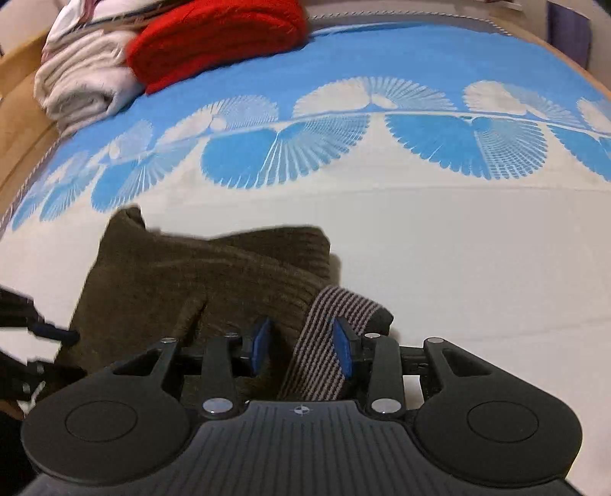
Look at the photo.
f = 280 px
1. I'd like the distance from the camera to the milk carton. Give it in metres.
no milk carton visible
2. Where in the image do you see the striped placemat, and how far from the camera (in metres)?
striped placemat not visible
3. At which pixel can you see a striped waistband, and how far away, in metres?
(325, 343), 0.140 metres
